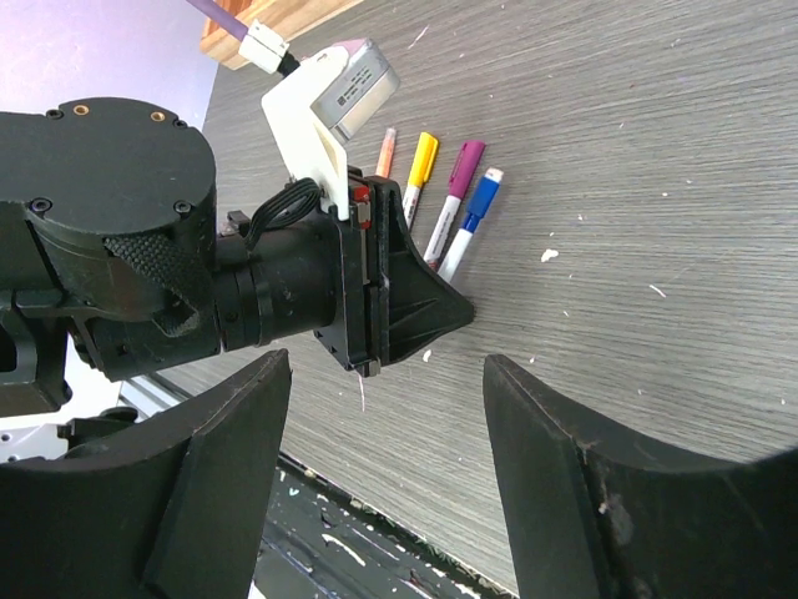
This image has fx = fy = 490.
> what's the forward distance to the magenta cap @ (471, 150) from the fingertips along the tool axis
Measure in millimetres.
213 millimetres.
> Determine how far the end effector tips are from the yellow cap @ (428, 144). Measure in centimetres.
25.8 centimetres.
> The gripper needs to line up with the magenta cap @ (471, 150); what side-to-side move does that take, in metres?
0.056 metres right.
